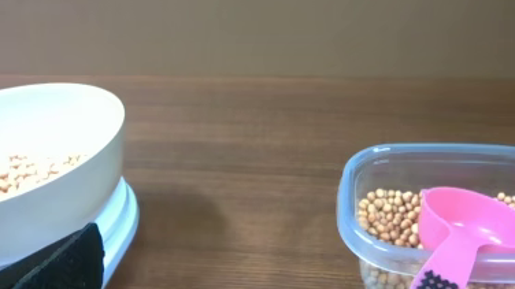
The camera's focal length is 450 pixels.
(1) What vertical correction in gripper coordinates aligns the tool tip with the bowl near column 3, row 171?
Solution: Down: 4.8 inches
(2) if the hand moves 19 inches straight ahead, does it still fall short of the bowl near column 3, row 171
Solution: No
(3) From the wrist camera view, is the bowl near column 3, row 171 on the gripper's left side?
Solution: Yes
